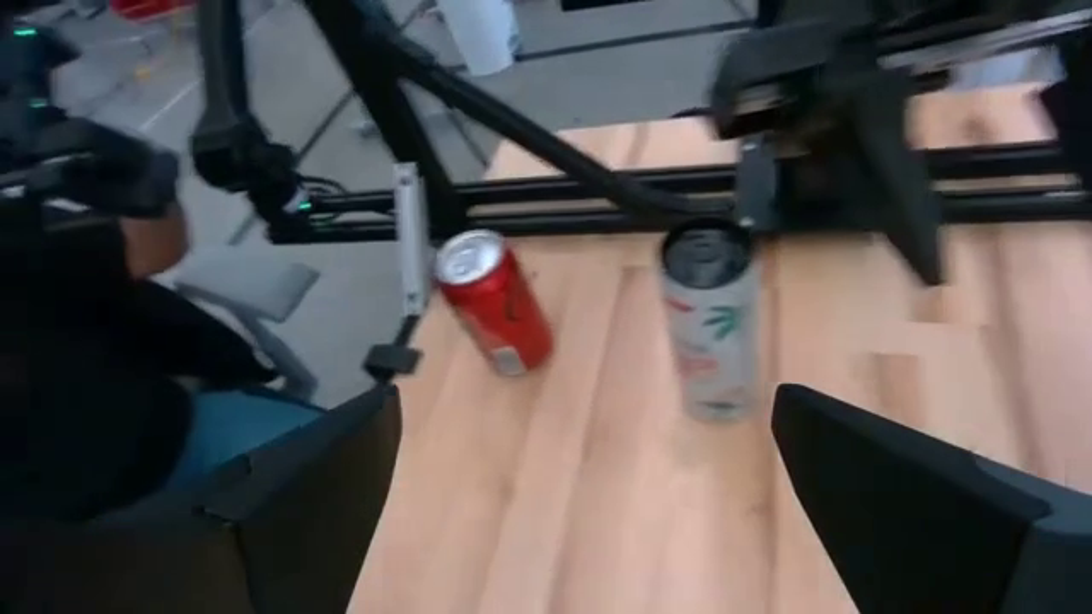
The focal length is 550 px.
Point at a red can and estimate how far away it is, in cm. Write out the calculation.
Location: (480, 275)
Edges: (460, 319), (528, 285)
Span in the image = sqrt((528 - 460)^2 + (319 - 285)^2) = 76 px
Physical span: about 6.0 cm
Depth = focal length * physical span / span in the image = 550 * 6.0 / 76 = 43.4 cm
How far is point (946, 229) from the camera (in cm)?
45.7
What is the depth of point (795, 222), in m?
0.484
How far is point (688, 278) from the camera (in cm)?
30.4
